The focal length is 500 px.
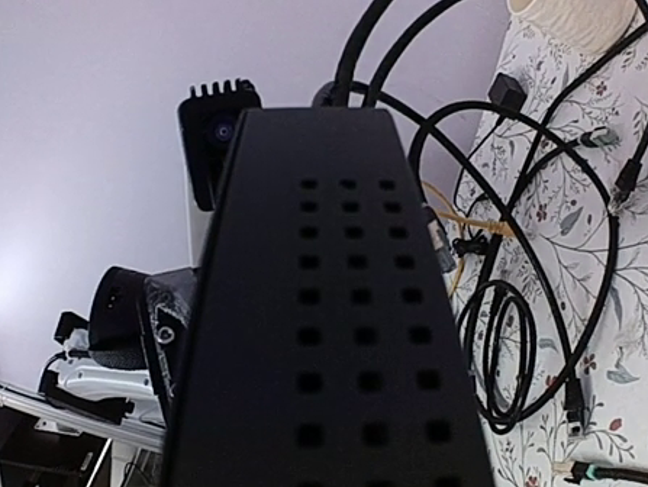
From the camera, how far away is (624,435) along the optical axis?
9.89 inches

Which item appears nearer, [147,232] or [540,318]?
[540,318]

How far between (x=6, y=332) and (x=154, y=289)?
788mm

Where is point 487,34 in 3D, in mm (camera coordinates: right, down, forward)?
(233, -301, 638)

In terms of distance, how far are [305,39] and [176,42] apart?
17.8 centimetres

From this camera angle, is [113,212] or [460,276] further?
[113,212]

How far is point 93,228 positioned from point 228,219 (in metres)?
0.728

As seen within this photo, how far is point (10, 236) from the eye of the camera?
27.63 inches

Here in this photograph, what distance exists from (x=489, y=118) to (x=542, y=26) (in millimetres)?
239

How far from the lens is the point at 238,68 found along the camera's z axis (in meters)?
0.643

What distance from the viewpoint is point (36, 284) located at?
2.394ft

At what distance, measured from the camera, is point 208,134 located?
20.2 centimetres

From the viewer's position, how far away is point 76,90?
25.08 inches

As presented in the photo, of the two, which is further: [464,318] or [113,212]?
[113,212]

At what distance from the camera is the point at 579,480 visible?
269 mm

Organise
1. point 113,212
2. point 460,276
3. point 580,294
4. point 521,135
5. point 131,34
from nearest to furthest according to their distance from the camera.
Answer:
point 580,294 → point 521,135 → point 460,276 → point 131,34 → point 113,212

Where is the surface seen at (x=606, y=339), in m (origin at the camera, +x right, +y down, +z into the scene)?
(0.195, 0.064, 0.297)

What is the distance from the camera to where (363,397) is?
0.142 feet

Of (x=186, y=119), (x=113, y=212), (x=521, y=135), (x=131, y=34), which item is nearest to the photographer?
(x=186, y=119)

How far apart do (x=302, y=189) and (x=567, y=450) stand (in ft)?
1.083

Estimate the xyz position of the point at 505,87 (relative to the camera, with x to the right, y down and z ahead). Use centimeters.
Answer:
(20.5, -17.8, 51.8)

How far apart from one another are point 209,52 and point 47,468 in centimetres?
82.2

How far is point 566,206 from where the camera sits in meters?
0.390
